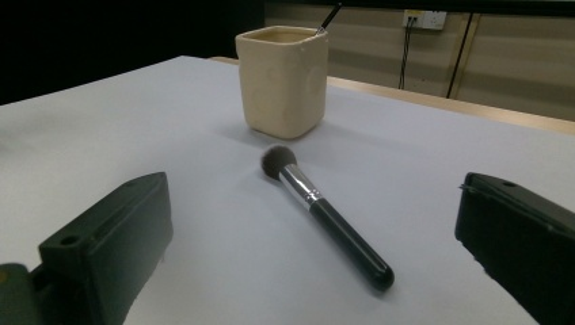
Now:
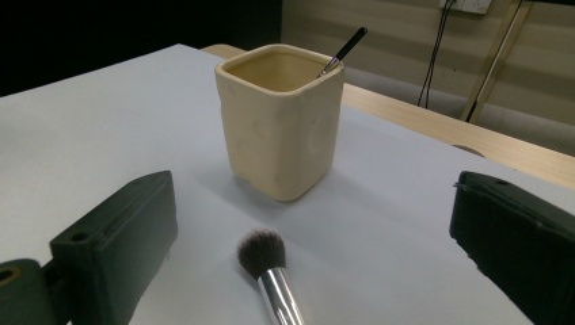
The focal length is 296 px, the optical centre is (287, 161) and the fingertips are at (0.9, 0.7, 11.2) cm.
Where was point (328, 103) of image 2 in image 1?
[319, 58]
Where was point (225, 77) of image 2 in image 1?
[243, 40]
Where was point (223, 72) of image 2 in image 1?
[241, 38]
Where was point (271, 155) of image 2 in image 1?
[280, 95]
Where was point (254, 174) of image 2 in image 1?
[266, 117]
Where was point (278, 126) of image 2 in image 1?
[285, 70]
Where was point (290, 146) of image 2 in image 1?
[294, 87]
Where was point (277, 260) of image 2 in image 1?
[290, 161]
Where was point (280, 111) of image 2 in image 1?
[286, 58]
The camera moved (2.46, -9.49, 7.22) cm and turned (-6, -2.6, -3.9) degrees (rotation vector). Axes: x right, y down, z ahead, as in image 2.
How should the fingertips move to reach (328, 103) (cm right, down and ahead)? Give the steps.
Match in image 1: (319, 58)
Lens distortion: small
Corrected for the turn = (319, 58) rotated by (6, 2.6, 3.9) degrees = (343, 24)
Shift in y = 24 - 103 = -79 px
Pixels from centre = 24 - 161 = -137 px
Depth = (focal length · move down - pixels from centre · move ahead) / shift = (296 · (-9.49) - (-137) · 7.22) / (-79) = (-2809.04 - (-989.14)) / (-79) = -1819.9 / (-79) = 23.0 cm
Right of the camera = (x - centre x) · depth / focal length = (328 - 287) · 23.0 / 296 = 3.2 cm
Down from the camera = (y - centre y) · depth / focal length = (103 - 161) · 23.0 / 296 = -4.5 cm
From the fingertips = (right, down, depth) - fingertips = (3.2, -4.5, 23.0) - (0.9, 0.7, 11.2) = (2.3, -5.2, 11.8) cm
Between the fingers? no
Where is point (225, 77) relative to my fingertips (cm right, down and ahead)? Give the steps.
Match in image 1: (243, 40)
Lens distortion: small
Corrected for the turn = (243, 40) rotated by (6, 2.6, 3.9) degrees = (265, 0)
Shift in y = 0 - 77 = -77 px
Pixels from centre = 0 - 161 = -161 px
Depth = (focal length · move down - pixels from centre · move ahead) / shift = (296 · (-9.49) - (-161) · 7.22) / (-77) = (-2809.04 - (-1162.42)) / (-77) = -1646.62 / (-77) = 21.4 cm
Right of the camera = (x - centre x) · depth / focal length = (225 - 287) · 21.4 / 296 = -4.5 cm
Down from the camera = (y - centre y) · depth / focal length = (77 - 161) · 21.4 / 296 = -6.1 cm
From the fingertips = (right, down, depth) - fingertips = (-4.5, -6.1, 21.4) - (0.9, 0.7, 11.2) = (-5.4, -6.8, 10.2) cm
Between the fingers? no
